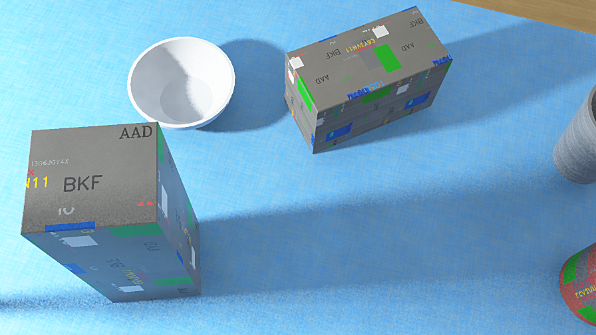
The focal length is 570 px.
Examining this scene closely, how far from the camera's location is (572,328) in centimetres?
47.8

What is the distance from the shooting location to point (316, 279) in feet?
1.601

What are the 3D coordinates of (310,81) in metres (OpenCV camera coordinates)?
(0.010, -0.072, 0.476)

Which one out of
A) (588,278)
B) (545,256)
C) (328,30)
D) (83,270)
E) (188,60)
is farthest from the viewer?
(328,30)

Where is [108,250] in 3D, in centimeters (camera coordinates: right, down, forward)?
(-11.4, 5.0, 34.4)

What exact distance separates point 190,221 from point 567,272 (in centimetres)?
31.3

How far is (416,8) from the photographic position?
510 mm

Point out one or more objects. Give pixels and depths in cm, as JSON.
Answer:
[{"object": "box", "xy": [364, 78], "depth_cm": 47.9}, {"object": "bowl", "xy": [181, 83], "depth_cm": 55.9}]

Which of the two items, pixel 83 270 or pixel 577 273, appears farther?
pixel 577 273

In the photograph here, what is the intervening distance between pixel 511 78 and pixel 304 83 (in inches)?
9.26

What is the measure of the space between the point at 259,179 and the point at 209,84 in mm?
111

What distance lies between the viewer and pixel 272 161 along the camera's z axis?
53.2 cm

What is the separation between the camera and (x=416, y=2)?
0.614m

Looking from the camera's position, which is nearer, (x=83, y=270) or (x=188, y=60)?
(x=83, y=270)

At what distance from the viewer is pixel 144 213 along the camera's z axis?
1.014ft

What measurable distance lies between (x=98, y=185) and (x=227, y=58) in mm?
249

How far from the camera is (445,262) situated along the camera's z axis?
0.497 metres

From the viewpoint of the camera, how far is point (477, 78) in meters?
0.577
